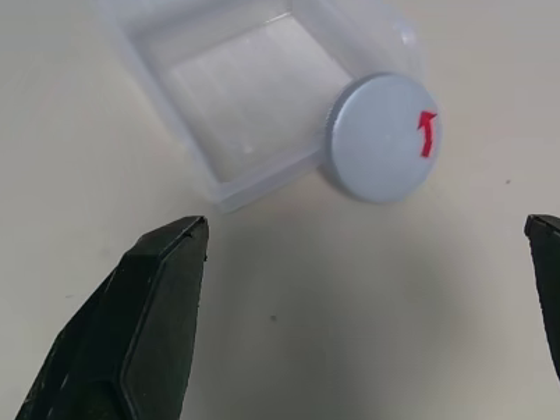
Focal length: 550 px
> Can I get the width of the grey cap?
0.045 m.
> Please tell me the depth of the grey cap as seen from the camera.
0.211 m.
